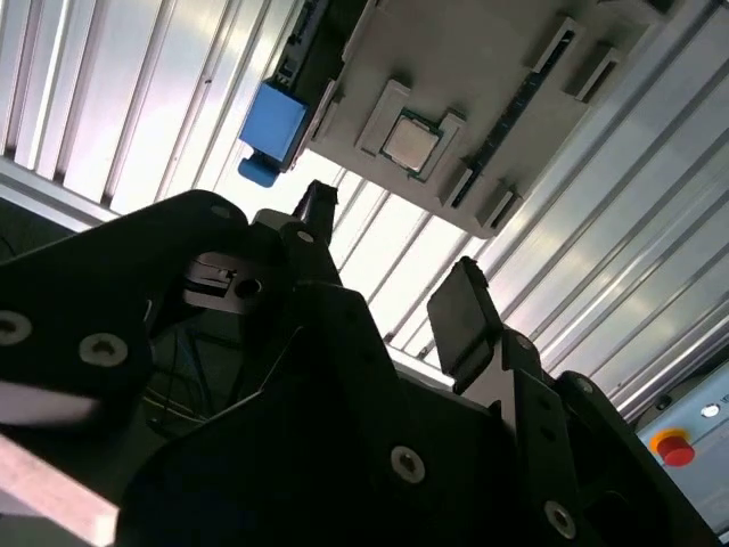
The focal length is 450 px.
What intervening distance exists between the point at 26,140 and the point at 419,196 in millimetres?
316

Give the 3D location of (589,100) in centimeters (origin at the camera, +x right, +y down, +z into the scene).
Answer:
(15.3, -11.4, 30.2)

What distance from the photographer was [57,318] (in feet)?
0.212

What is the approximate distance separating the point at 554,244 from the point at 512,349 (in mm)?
299

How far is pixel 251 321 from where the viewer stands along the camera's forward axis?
0.106 meters

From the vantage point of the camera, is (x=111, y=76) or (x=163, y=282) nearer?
(x=163, y=282)

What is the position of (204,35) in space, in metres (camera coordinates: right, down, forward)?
(-0.112, -0.165, 0.316)

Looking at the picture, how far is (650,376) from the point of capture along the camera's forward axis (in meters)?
0.456

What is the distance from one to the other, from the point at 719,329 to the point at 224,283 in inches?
19.55

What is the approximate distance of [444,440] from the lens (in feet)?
0.276

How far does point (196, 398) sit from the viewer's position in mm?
1568

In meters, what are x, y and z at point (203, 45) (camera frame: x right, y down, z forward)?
(-0.114, -0.160, 0.319)

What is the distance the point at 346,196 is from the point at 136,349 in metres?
0.314

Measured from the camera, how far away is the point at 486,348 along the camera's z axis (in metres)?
0.125

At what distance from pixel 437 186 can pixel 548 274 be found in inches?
5.36

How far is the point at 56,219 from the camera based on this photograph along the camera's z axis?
0.386 m

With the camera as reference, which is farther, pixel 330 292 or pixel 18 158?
pixel 18 158

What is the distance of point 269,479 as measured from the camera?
2.50 inches

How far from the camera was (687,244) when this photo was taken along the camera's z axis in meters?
0.384

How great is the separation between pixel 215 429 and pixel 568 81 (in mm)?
339

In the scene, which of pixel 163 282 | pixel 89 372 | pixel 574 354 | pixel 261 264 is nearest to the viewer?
pixel 89 372

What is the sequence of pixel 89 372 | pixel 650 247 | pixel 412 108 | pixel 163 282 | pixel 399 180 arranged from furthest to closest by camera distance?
pixel 650 247, pixel 399 180, pixel 412 108, pixel 163 282, pixel 89 372

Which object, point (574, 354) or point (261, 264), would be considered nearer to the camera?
point (261, 264)
